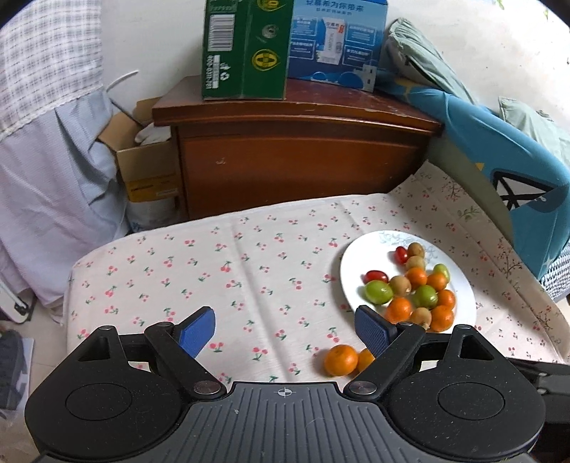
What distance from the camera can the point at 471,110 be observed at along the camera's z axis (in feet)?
1.096

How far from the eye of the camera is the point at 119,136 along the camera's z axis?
0.491 metres

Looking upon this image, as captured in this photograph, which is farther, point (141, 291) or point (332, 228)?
point (332, 228)

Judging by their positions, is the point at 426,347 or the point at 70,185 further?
the point at 70,185

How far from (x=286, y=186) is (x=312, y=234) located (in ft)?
0.369

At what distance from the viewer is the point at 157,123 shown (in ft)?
1.010

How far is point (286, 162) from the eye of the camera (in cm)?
41.2

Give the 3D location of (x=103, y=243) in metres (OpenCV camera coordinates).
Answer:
(-0.391, -0.006, 0.474)

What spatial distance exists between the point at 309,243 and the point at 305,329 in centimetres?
13.2

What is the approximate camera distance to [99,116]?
413 millimetres

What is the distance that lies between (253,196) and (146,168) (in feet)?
0.808

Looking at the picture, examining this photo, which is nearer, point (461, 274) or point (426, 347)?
point (426, 347)

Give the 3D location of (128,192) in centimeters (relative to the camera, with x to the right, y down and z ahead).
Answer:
(-34.6, -11.7, 50.5)

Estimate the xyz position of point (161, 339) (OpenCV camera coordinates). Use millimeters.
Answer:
(-45, 34, 84)

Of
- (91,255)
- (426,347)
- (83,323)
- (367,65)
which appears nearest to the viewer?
(426,347)

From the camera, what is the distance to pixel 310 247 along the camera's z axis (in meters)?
0.362

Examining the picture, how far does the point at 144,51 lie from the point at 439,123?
757mm

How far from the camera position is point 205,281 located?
303 mm

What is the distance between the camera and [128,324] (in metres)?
0.246

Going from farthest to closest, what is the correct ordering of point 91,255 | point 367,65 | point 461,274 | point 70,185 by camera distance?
point 367,65 → point 70,185 → point 461,274 → point 91,255

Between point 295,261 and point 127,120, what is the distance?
24.54 inches

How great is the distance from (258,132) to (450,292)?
13.58 inches

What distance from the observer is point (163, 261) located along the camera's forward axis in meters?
0.315
